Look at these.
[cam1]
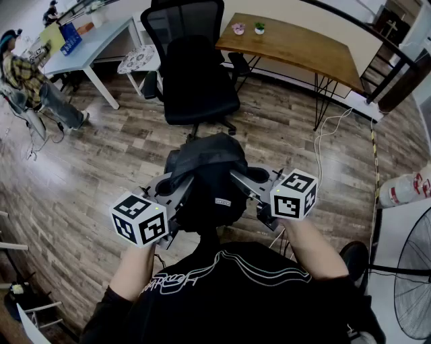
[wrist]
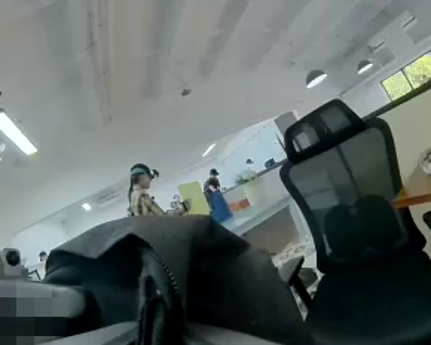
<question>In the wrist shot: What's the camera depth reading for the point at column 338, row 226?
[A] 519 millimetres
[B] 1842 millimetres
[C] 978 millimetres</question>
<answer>C</answer>
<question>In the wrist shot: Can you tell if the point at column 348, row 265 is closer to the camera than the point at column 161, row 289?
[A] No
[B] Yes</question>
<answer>A</answer>
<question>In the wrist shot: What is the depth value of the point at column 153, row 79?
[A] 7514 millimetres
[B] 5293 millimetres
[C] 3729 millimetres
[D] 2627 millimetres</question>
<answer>C</answer>
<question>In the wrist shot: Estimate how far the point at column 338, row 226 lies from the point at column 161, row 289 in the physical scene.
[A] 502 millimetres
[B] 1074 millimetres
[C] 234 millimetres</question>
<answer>B</answer>
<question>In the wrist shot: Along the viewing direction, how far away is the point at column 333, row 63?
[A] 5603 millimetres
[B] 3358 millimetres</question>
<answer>A</answer>
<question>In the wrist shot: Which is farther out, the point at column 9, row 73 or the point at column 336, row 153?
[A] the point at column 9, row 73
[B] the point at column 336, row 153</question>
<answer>A</answer>
